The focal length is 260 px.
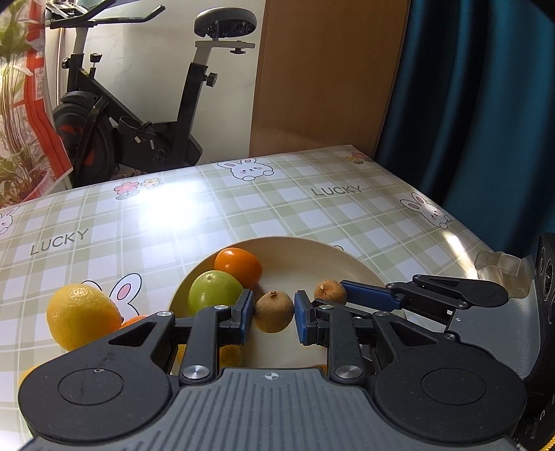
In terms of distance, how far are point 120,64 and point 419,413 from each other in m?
1.449

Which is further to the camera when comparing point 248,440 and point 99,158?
point 99,158

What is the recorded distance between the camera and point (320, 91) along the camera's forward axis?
509mm

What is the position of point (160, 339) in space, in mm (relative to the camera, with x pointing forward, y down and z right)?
(73, 34, -36)

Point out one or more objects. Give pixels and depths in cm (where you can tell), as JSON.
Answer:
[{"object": "cream plate", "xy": [312, 248], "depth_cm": 25.2}, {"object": "lemon", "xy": [82, 317], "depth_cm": 13.9}, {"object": "dark curtain", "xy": [486, 121]}, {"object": "orange", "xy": [239, 267], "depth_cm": 21.1}, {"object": "small brown fruit", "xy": [273, 314], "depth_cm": 13.6}, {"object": "green apple", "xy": [214, 291], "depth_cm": 17.5}]

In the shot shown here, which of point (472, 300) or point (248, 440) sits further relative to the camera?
point (472, 300)

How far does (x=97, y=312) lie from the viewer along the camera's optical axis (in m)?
0.150

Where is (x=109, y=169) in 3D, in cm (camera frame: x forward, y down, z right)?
(96.7, -29.0, -72.4)

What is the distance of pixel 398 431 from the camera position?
1.47 inches

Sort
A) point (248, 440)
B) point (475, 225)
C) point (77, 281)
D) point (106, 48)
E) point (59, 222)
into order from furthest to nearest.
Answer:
point (106, 48) > point (475, 225) > point (59, 222) > point (77, 281) > point (248, 440)

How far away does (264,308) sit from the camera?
0.138 metres

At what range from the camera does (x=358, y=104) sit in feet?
1.708

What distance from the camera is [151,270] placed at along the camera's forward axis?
9.45 inches

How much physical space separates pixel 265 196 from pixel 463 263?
0.303 meters

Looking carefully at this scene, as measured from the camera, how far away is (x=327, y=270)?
24.6 centimetres

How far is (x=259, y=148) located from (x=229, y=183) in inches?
10.94

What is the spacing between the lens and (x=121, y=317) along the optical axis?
191 millimetres

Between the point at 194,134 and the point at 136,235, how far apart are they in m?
1.048
